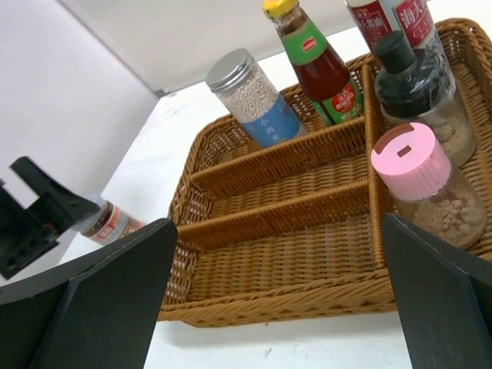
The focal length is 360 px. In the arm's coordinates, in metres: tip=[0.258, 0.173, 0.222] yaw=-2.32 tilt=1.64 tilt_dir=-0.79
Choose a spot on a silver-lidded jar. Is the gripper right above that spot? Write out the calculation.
Silver-lidded jar: pixel (236, 78)
Where the gripper would land: (424, 359)
Gap right in the image: about -0.081 m
Gap up in the image: about 0.246 m
Image right, in the arm's axes = (cos(yaw), sin(yaw)) = (cos(-2.32), sin(-2.32)) = (-0.681, -0.732)
Image up, in the arm's axes = (-sin(yaw), cos(yaw)) = (0.732, -0.681)
Move = gap right * image right + gap up * image up = -0.081 * (-0.681, -0.732) + 0.246 * (0.732, -0.681) = (0.235, -0.108) m
Target = tip + move = (0.258, 0.173) + (0.235, -0.108) = (0.493, 0.065) m
Distance to move = sqrt(0.235^2 + (-0.108)^2) = 0.259 m
Lined up (within 0.02 m)? 0.259 >= 0.02, so no
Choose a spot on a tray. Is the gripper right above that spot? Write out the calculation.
Tray: pixel (279, 222)
Where the gripper would land: (424, 359)
Gap right in the image: about -0.106 m
Gap up in the image: about 0.150 m
Image right, in the arm's axes = (cos(yaw), sin(yaw)) = (cos(-2.32), sin(-2.32)) = (-0.681, -0.732)
Image up, in the arm's axes = (-sin(yaw), cos(yaw)) = (0.732, -0.681)
Move = gap right * image right + gap up * image up = -0.106 * (-0.681, -0.732) + 0.150 * (0.732, -0.681) = (0.182, -0.025) m
Target = tip + move = (0.258, 0.173) + (0.182, -0.025) = (0.440, 0.148) m
Distance to move = sqrt(0.182^2 + (-0.025)^2) = 0.184 m
Lined up (within 0.02 m)? 0.184 >= 0.02, so no
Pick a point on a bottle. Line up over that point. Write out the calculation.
Bottle: pixel (328, 84)
Where the gripper would land: (424, 359)
Gap right in the image: about 0.000 m
Gap up in the image: about 0.231 m
Image right, in the arm's axes = (cos(yaw), sin(yaw)) = (cos(-2.32), sin(-2.32)) = (-0.681, -0.732)
Image up, in the arm's axes = (-sin(yaw), cos(yaw)) = (0.732, -0.681)
Move = gap right * image right + gap up * image up = 0.000 * (-0.681, -0.732) + 0.231 * (0.732, -0.681) = (0.169, -0.157) m
Target = tip + move = (0.258, 0.173) + (0.169, -0.157) = (0.427, 0.016) m
Distance to move = sqrt(0.169^2 + (-0.157)^2) = 0.231 m
Lined up already (within 0.02 m)? 0.231 >= 0.02, so no
